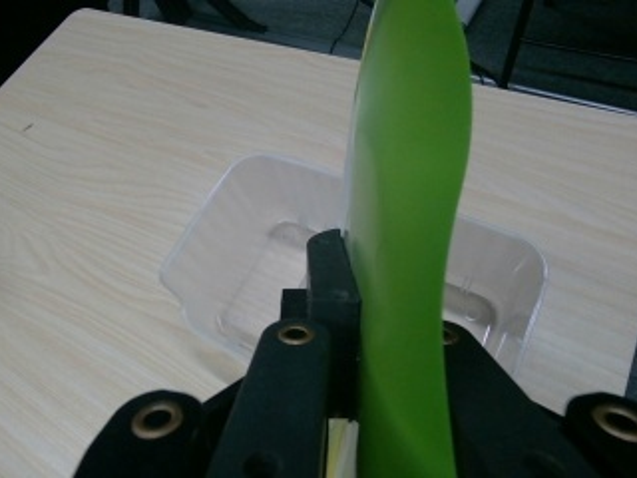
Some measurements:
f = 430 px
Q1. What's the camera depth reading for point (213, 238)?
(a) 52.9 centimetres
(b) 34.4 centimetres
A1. b

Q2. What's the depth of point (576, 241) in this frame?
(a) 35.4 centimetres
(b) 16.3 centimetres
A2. a

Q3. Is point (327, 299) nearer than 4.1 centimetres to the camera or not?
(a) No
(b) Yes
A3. a

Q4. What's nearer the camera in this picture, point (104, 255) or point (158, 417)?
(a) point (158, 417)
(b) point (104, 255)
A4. a

